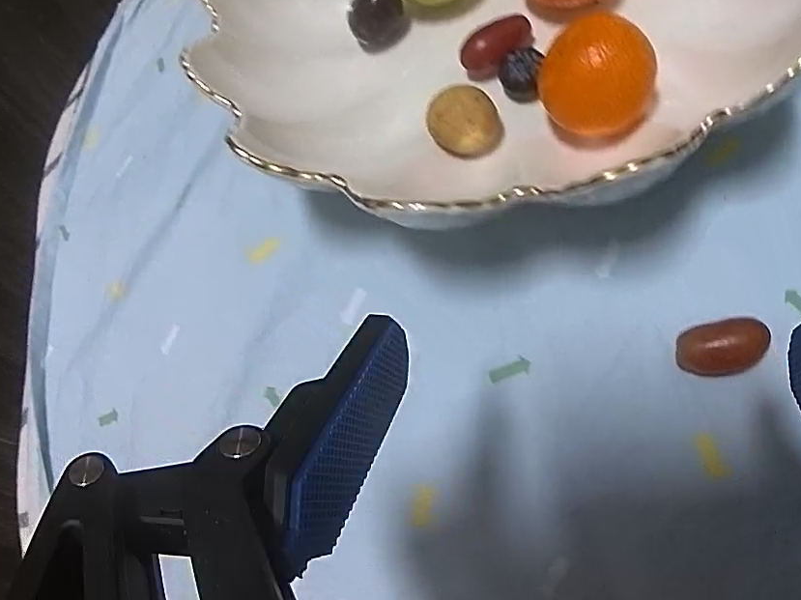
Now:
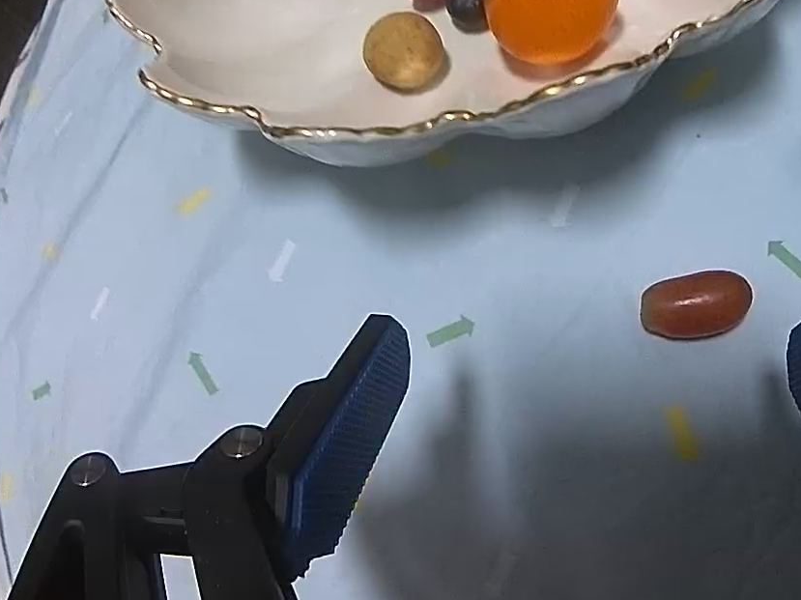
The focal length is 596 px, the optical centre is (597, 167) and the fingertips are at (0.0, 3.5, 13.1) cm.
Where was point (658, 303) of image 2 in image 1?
[691, 344]
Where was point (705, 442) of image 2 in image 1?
[730, 463]
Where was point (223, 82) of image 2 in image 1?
[299, 146]
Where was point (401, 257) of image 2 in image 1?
[463, 304]
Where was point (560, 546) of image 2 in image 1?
[601, 555]
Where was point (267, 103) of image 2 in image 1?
[346, 170]
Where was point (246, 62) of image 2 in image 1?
[314, 124]
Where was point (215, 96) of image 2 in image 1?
[299, 162]
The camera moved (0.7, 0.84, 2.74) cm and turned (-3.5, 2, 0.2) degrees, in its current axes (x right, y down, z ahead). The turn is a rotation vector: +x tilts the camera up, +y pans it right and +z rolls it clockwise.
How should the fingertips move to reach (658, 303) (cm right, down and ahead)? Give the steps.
Match in image 1: (691, 344)
Lens distortion: too large to triangulate
Estimated depth ≈ 15.8 cm
Right of the camera = (x - centre x) * depth / focal length = (658 - 597) * 15.8 / 596 = 1.6 cm
Down from the camera = (y - centre y) * depth / focal length = (303 - 167) * 15.8 / 596 = 3.6 cm
From the fingertips = (right, down, depth) - fingertips = (1.6, 3.6, 15.8) - (0.0, 3.5, 13.1) = (1.6, 0.1, 2.7) cm
Between the fingers? no
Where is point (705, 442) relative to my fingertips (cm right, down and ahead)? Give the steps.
Match in image 1: (730, 463)
Lens distortion: too large to triangulate
Estimated depth ≈ 14.8 cm
Right of the camera ≈ 3.0 cm
Down from the camera ≈ 7.5 cm
From the fingertips = (right, down, depth) - fingertips = (3.0, 7.5, 14.8) - (0.0, 3.5, 13.1) = (3.0, 4.0, 1.7) cm
Between the fingers? no
